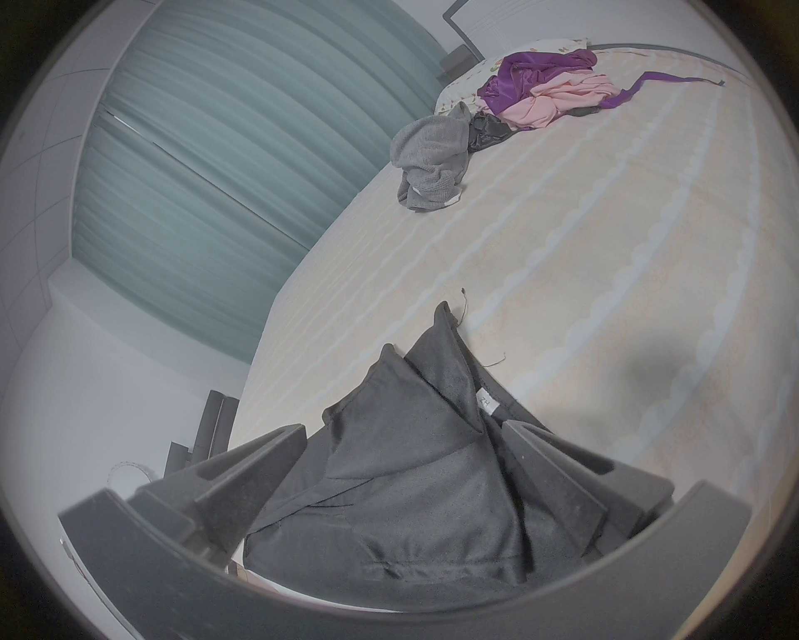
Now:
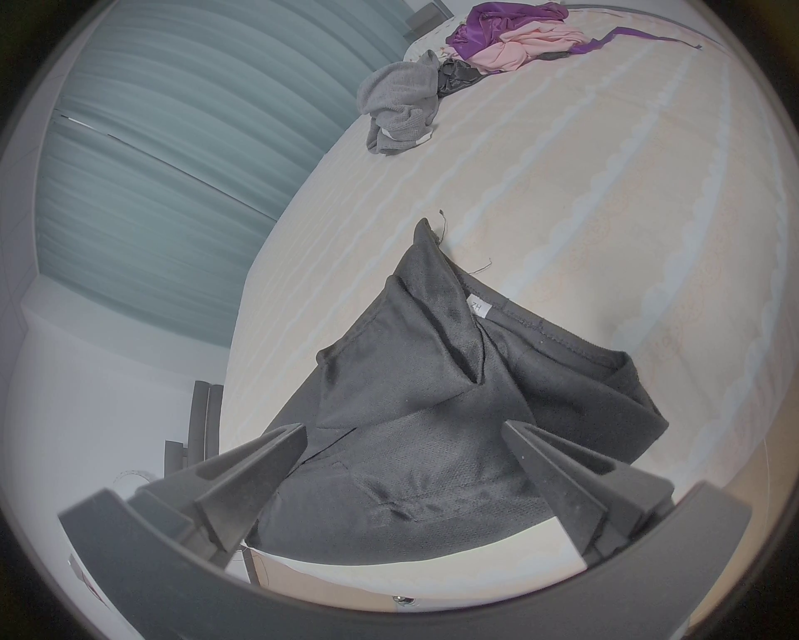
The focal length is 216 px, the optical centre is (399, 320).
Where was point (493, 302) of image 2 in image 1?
[501, 400]
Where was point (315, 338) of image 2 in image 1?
[333, 389]
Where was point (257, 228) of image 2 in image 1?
[287, 253]
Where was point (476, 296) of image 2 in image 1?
[486, 391]
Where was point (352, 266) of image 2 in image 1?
[374, 326]
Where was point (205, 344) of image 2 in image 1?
[224, 356]
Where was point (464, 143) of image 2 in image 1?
[491, 213]
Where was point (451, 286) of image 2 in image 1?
[462, 376]
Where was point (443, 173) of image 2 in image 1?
[468, 245]
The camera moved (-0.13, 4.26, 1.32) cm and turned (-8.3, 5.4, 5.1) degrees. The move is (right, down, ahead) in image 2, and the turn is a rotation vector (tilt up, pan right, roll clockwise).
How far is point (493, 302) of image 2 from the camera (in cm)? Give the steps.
Match in image 1: (501, 400)
Lens distortion: too large to triangulate
Depth ≈ 14.0 cm
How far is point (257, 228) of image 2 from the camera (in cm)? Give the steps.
Match in image 1: (287, 253)
Lens distortion: too large to triangulate
Depth ≈ 135.5 cm
